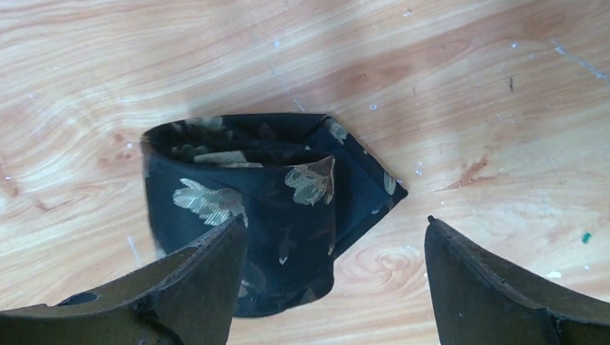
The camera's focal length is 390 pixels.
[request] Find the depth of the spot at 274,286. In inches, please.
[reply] 6.4 inches
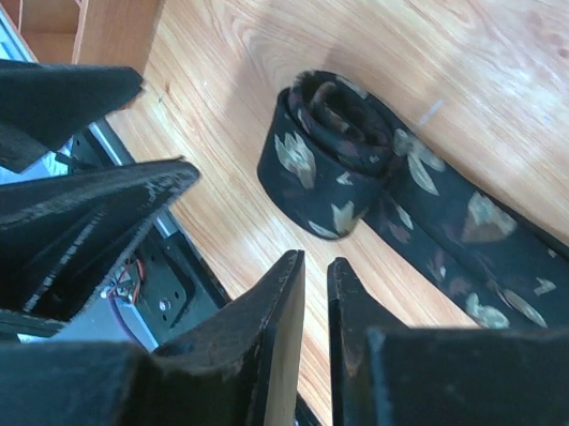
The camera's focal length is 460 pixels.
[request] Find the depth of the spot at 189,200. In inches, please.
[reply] 14.3 inches
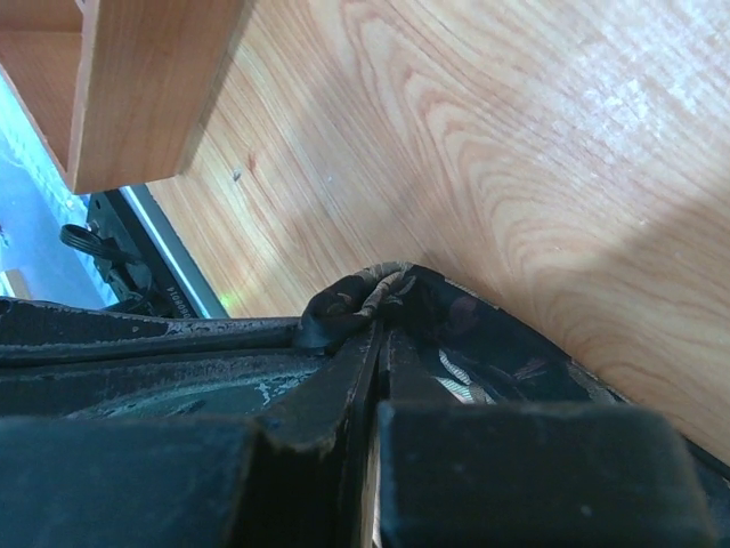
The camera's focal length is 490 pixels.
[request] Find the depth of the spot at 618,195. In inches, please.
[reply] 4.4 inches
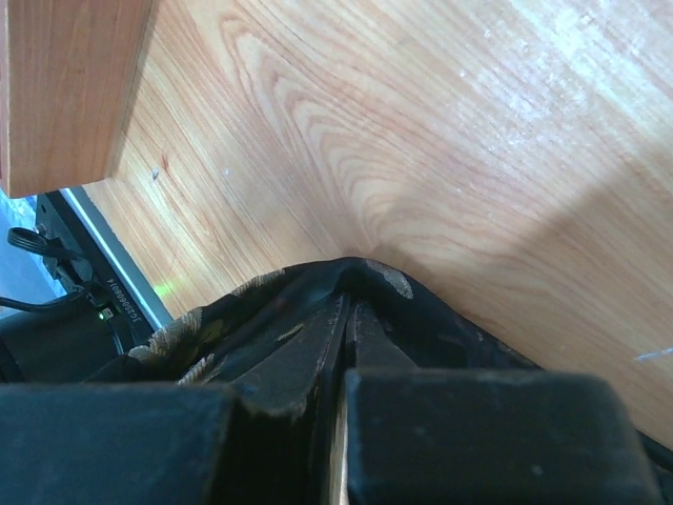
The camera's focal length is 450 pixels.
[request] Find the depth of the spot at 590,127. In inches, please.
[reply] 3.8 inches
